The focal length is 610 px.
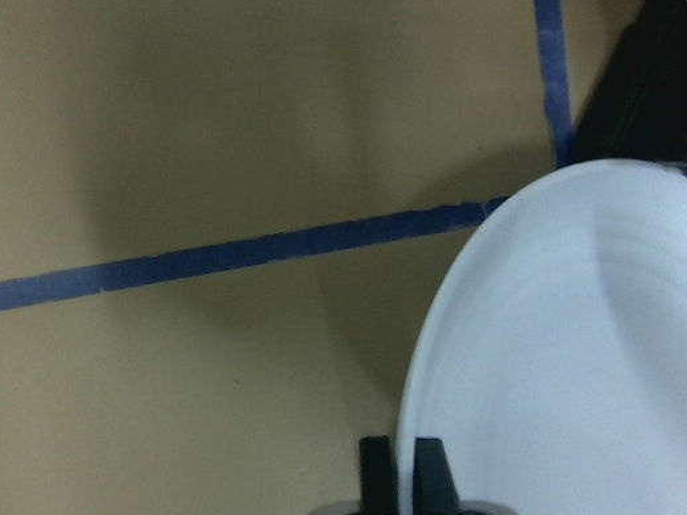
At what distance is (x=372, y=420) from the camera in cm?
23.0

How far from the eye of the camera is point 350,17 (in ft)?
0.683

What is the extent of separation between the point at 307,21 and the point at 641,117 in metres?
0.121

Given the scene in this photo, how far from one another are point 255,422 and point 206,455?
22 millimetres

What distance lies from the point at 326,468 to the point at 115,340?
0.090 metres

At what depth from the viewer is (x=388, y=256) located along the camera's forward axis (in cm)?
22.2

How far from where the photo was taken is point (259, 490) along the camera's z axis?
0.229m

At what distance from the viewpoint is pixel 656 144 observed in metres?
0.213

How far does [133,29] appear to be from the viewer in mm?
200

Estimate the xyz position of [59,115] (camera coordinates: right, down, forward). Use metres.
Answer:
(-0.093, -0.047, 0.201)

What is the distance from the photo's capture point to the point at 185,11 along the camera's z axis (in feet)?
0.659

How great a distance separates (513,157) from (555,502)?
0.390ft

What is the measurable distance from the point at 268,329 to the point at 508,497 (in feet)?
0.319

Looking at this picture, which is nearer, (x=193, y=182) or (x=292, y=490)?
(x=193, y=182)

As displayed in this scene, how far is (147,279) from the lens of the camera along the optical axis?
21.2cm

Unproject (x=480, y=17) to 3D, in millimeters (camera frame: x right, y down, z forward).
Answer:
(48, -84, 214)

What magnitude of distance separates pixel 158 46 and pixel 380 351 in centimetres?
13.0

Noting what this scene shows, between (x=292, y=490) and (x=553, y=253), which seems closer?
(x=553, y=253)

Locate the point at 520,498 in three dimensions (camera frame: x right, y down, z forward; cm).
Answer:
(5.6, 7.6, 19.2)

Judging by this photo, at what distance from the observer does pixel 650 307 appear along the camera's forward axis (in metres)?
0.208
